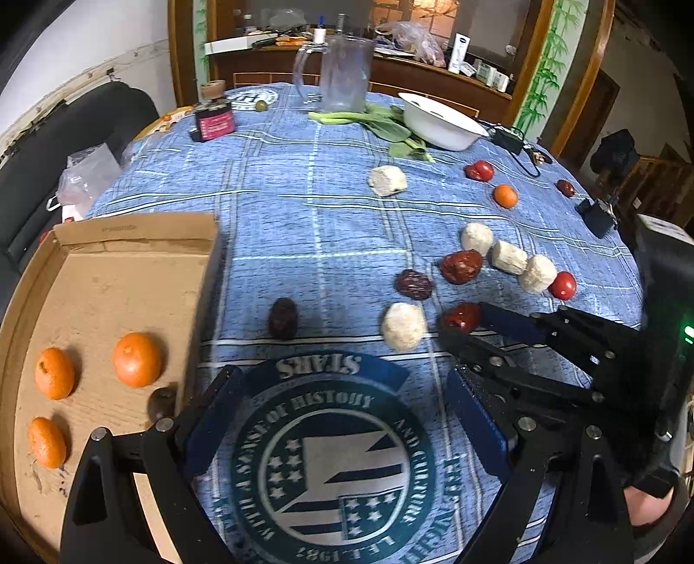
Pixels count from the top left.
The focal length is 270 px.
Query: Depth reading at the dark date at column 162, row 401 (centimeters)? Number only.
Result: 10.6
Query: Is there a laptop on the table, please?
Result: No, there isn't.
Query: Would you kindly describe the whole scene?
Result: A black robotic gripper reaches over a table where small red, orange, dark and pale food items are scattered. An open box on the left holds a few orange fruits, while a clear pitcher, leafy greens and a white bowl sit toward the back. Behind the table there is a wooden counter with assorted items on it.
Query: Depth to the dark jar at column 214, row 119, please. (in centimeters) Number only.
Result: 27.4
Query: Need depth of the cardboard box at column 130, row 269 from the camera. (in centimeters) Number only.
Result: 16.7
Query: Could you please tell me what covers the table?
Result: A blue patterned tablecloth
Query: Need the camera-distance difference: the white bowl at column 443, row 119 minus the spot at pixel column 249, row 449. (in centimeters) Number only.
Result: 16.4
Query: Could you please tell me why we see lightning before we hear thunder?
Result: Light travels much faster through air than sound does.
